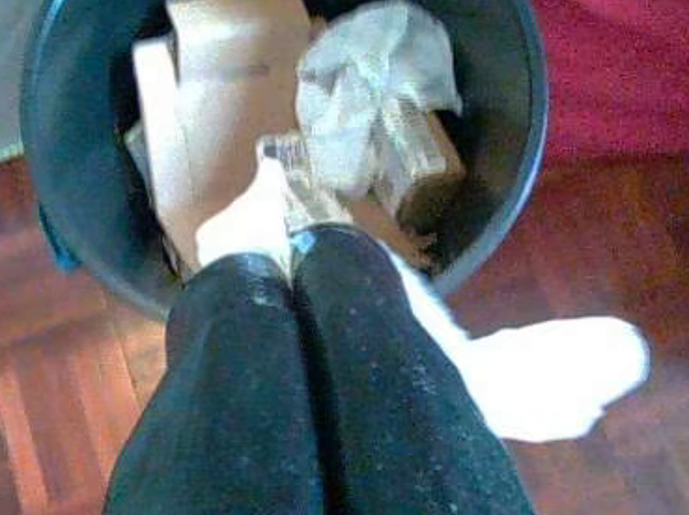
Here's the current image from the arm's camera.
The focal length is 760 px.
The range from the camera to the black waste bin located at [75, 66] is 18 inches.
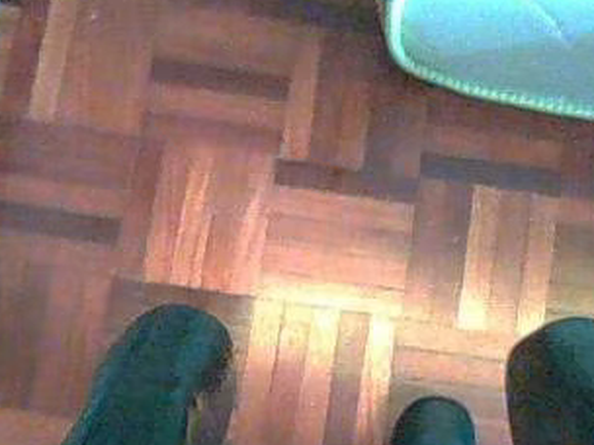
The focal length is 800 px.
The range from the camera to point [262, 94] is 27 inches.
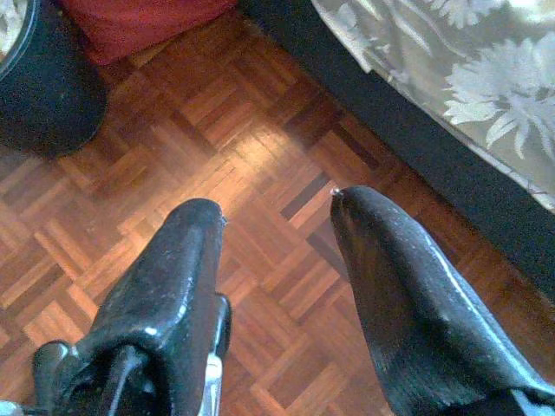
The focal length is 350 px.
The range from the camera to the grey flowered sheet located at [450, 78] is 17 inches.
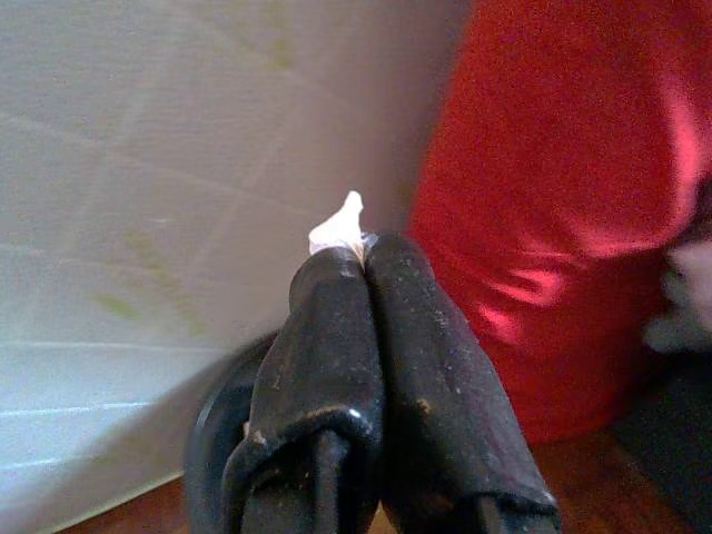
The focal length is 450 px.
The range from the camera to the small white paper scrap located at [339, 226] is 4 inches.
